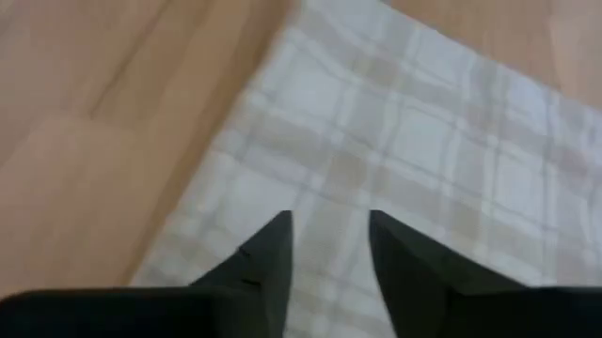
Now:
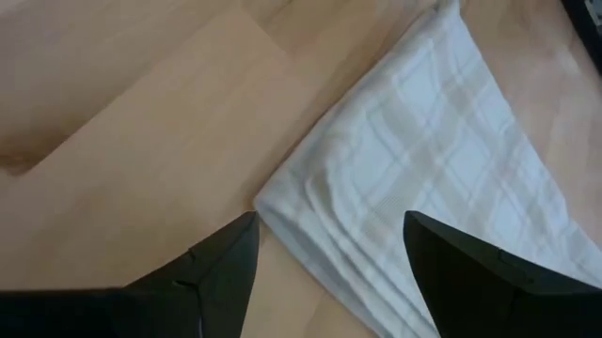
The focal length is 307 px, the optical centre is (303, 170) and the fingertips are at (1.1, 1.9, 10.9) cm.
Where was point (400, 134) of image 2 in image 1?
[295, 155]
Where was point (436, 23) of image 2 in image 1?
[296, 7]
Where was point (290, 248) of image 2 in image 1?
out of view
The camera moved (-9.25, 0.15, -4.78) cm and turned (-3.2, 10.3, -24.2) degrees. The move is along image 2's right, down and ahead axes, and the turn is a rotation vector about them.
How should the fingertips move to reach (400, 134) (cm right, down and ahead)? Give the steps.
In image 1: (295, 155)
Lens distortion: small
Corrected for the turn = (295, 155) rotated by (3.2, -10.3, 24.2) degrees = (251, 124)
Parallax in x = 251 - 400 = -149 px
Pixels from centre = 251 - 303 = -52 px
Depth = (focal length * move right - pixels from centre * move ahead) / parallax = (307 * (-9.25) - (-52) * (-4.78)) / (-149) = (-2839.75 - 248.56) / (-149) = -3088.31 / (-149) = 20.7 cm
Right of the camera = (x - centre x) * depth / focal length = (400 - 303) * 20.7 / 307 = 6.5 cm
Down from the camera = (y - centre y) * depth / focal length = (134 - 170) * 20.7 / 307 = -2.4 cm
From the fingertips = (right, down, depth) - fingertips = (6.5, -2.4, 20.7) - (1.1, 1.9, 10.9) = (5.4, -4.3, 9.8) cm
Is that point where the fingertips would close? no
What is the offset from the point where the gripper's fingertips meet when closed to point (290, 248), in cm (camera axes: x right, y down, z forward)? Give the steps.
In image 1: out of view, so can't triangulate
Depth ≈ 15.8 cm
Right of the camera = (x - centre x) * depth / focal length = (290 - 303) * 15.8 / 307 = -0.7 cm
Down from the camera = (y - centre y) * depth / focal length = (248 - 170) * 15.8 / 307 = 4.0 cm
From the fingertips = (right, down, depth) - fingertips = (-0.7, 4.0, 15.8) - (1.1, 1.9, 10.9) = (-1.8, 2.1, 4.9) cm
Is that point where the fingertips would close? no
